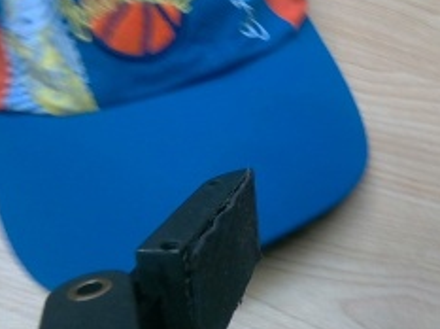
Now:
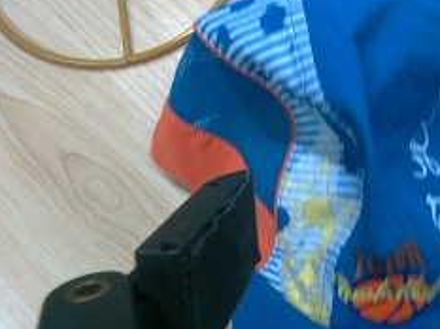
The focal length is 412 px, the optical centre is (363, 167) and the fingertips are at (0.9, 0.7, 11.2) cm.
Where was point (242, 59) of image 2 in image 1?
out of view
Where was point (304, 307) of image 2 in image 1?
[62, 102]
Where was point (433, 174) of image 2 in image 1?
out of view
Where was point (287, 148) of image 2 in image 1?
out of view
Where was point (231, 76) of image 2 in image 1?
out of view
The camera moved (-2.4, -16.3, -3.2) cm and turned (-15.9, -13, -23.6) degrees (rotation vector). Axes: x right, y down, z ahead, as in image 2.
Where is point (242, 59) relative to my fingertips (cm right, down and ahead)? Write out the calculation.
Match in image 1: out of view, so can't triangulate
Estimated depth ~ 15.0 cm
Right of the camera = (x - centre x) * depth / focal length = (242 - 363) * 15.0 / 412 = -4.4 cm
Down from the camera = (y - centre y) * depth / focal length = (59 - 167) * 15.0 / 412 = -3.9 cm
Offset = (right, down, depth) - fingertips = (-4.4, -3.9, 15.0) - (0.9, 0.7, 11.2) = (-5.3, -4.6, 3.8) cm
Between the fingers? no
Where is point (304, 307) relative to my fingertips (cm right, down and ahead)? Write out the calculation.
Match in image 1: (62, 102)
Lens distortion: small
Without the rotation = (62, 102) rotated by (15.9, 13, 23.6) degrees = (231, -106)
Parallax in y = -106 - 307 = -413 px
Pixels from centre = -106 - 167 = -273 px
Depth = (focal length * move down - pixels from centre * move ahead) / parallax = (412 * (-16.3) - (-273) * (-3.2)) / (-413) = (-6715.6 - 873.6) / (-413) = -7589.2 / (-413) = 18.4 cm
Right of the camera = (x - centre x) * depth / focal length = (304 - 363) * 18.4 / 412 = -2.6 cm
Down from the camera = (y - centre y) * depth / focal length = (307 - 167) * 18.4 / 412 = 6.3 cm
Offset = (right, down, depth) - fingertips = (-2.6, 6.3, 18.4) - (0.9, 0.7, 11.2) = (-3.5, 5.6, 7.2) cm
Between the fingers? no
